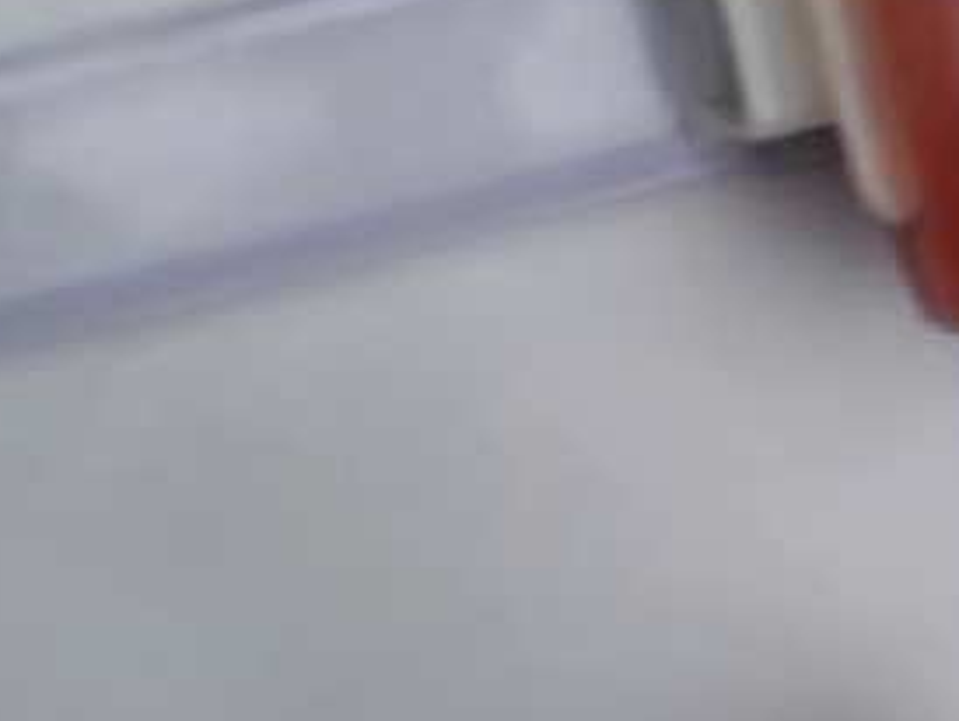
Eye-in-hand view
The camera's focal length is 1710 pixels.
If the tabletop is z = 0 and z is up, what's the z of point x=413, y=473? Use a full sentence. Relative to the tabletop, the height of point x=413, y=473 is 0.000 metres.
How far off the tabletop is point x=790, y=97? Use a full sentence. Point x=790, y=97 is 0.043 metres above the tabletop.
